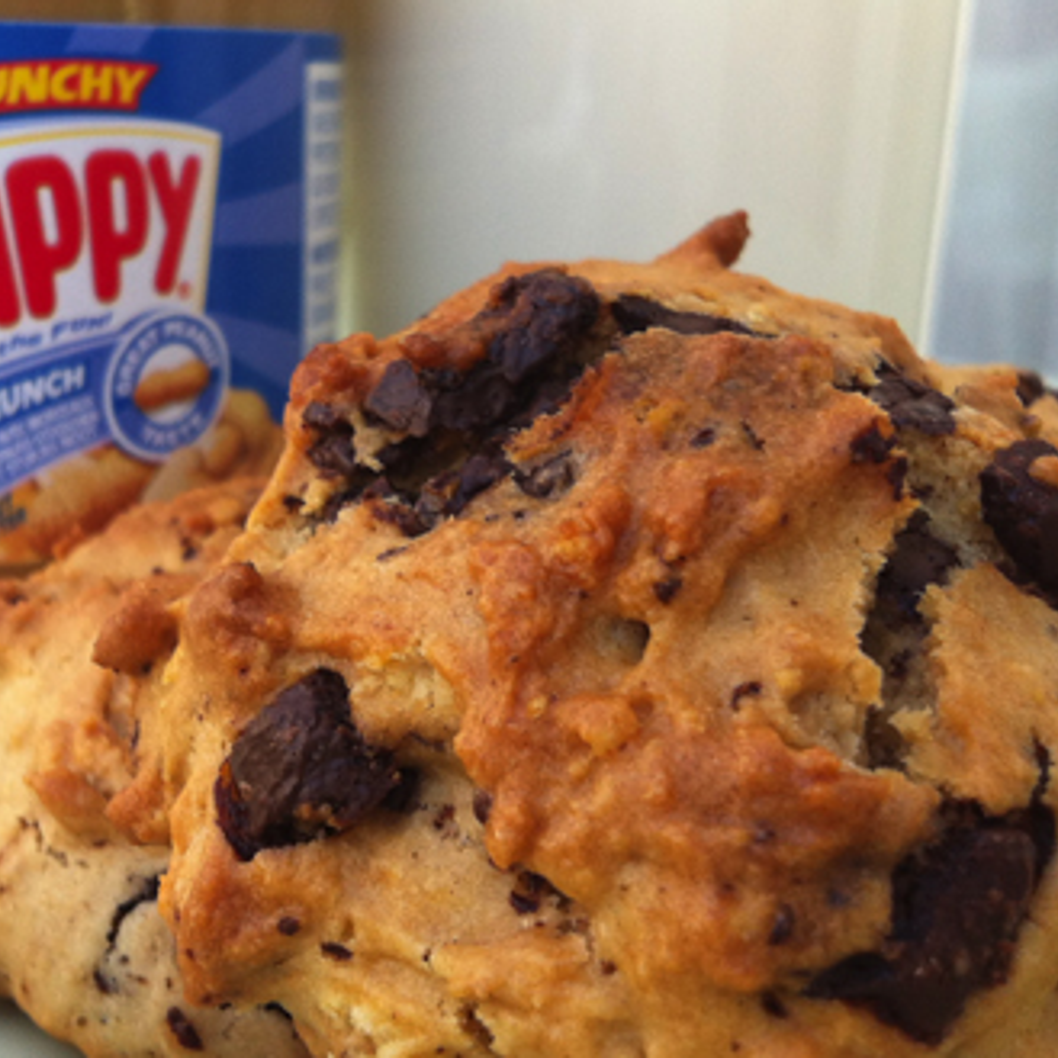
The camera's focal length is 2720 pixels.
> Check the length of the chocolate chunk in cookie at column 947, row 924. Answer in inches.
0.6
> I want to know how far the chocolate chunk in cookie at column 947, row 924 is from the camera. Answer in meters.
0.171
